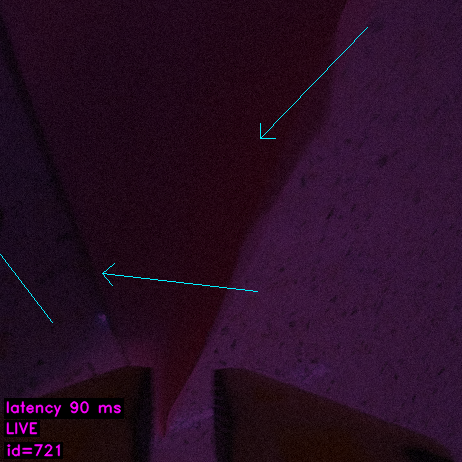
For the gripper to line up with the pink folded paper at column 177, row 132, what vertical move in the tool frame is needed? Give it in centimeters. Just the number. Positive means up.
4
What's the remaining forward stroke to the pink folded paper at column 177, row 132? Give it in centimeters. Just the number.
3
